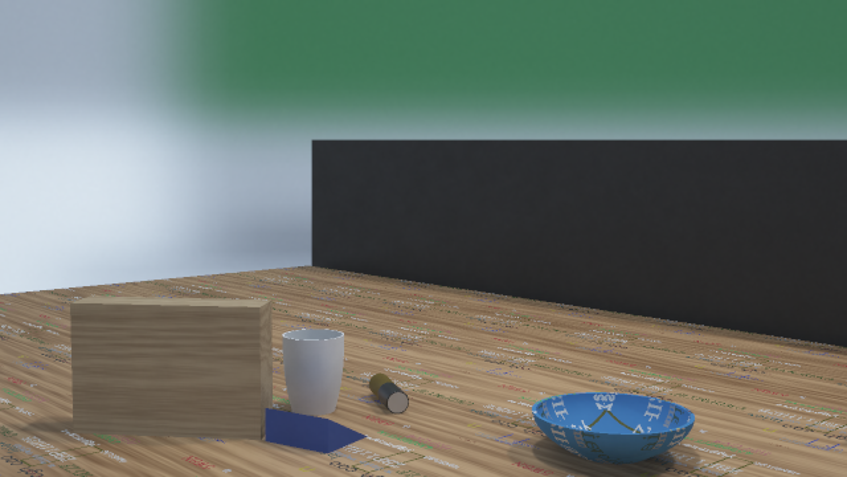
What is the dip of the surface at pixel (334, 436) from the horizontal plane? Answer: roughly 90°
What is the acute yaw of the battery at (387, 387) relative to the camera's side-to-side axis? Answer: roughly 75°
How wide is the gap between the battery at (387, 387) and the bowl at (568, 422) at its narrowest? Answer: roughly 120 mm
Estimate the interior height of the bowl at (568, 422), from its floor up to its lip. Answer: roughly 26 mm
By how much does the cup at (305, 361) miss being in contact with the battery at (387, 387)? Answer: roughly 33 mm
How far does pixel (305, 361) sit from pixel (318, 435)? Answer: roughly 95 mm
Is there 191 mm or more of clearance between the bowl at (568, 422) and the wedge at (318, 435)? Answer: no
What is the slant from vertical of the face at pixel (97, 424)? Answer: roughly 0°
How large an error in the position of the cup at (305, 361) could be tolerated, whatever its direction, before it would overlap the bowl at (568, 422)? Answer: roughly 164 mm
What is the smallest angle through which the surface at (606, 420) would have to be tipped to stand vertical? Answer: roughly 52°
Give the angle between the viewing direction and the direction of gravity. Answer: roughly 85°
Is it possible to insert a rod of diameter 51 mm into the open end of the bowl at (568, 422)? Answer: yes
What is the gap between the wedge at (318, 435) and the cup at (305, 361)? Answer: roughly 27 mm
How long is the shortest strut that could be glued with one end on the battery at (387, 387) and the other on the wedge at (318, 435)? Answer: roughly 58 mm
